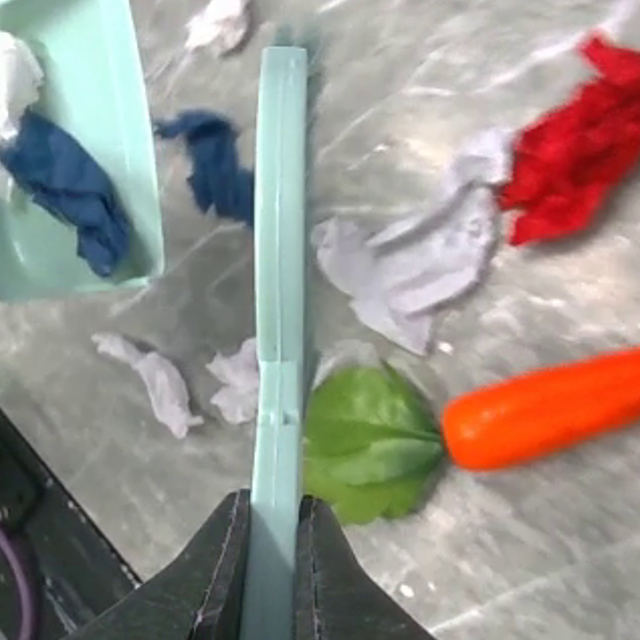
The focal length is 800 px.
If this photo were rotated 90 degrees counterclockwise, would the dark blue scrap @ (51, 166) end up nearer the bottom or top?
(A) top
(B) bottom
(B)

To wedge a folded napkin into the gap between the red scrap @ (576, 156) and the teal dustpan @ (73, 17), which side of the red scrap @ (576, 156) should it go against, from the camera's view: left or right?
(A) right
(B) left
(B)

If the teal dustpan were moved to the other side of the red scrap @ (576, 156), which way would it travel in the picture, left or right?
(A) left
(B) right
(B)

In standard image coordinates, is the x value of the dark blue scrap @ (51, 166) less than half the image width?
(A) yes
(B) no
(A)

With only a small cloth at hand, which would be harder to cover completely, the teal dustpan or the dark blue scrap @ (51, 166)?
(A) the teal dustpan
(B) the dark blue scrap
(A)

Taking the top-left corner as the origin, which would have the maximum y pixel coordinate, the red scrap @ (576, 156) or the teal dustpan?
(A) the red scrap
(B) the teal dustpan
(A)

